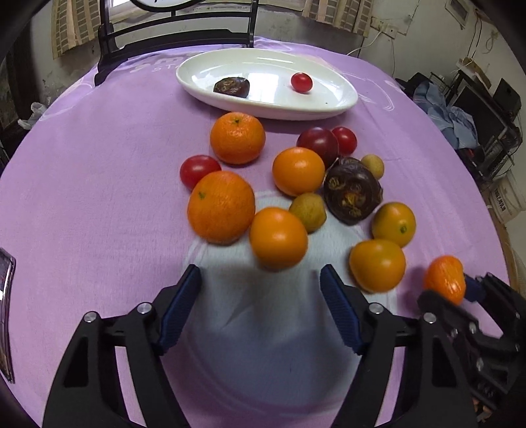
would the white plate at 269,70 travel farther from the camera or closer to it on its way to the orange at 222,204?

Closer

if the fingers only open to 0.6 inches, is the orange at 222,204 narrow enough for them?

Nope

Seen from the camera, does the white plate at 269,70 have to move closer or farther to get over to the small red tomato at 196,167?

Closer

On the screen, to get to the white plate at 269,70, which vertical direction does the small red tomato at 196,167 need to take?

Up

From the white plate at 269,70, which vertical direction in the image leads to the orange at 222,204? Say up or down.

Down

